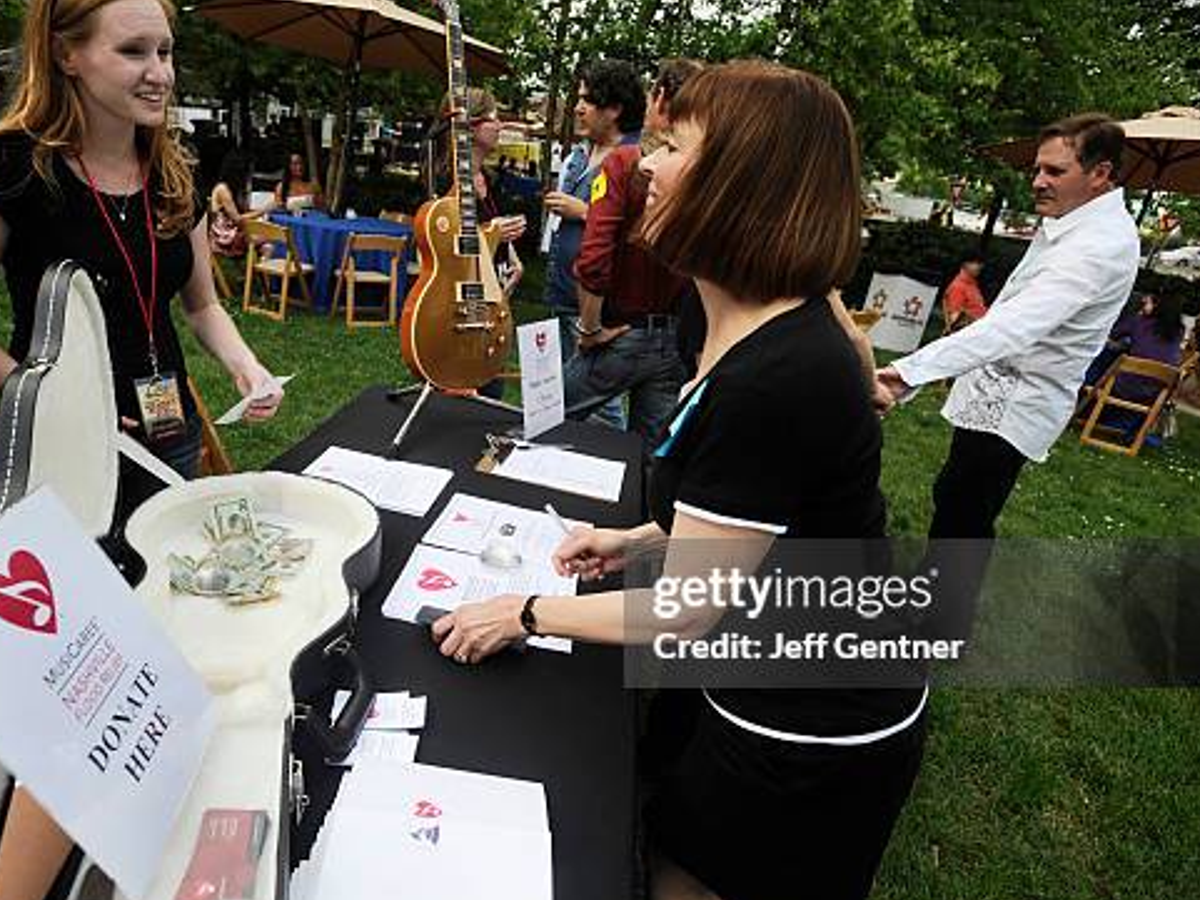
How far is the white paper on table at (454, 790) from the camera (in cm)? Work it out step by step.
Opposite edges: (340, 785), (548, 807)
Real size ≈ 29.7 cm
Size in the image = √((548 − 340)² + (807 − 785)²) = 209 px
Focal length ≈ 770 px
Depth = focal length × real size ÷ size in the image = 770 × 29.7 ÷ 209 = 109.4 cm
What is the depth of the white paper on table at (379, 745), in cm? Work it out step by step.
Opposite edges: (338, 764), (414, 759)
Real size ≈ 11.8 cm
Size in the image = √((414 − 338)² + (764 − 759)²) = 76 px
Depth = focal length × real size ÷ size in the image = 770 × 11.8 ÷ 76 = 119.6 cm
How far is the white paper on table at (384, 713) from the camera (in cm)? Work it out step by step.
Opposite edges: (331, 709), (426, 711)
Real size ≈ 15.7 cm
Size in the image = √((426 − 331)² + (711 − 709)²) = 95 px
Depth = focal length × real size ÷ size in the image = 770 × 15.7 ÷ 95 = 127.3 cm
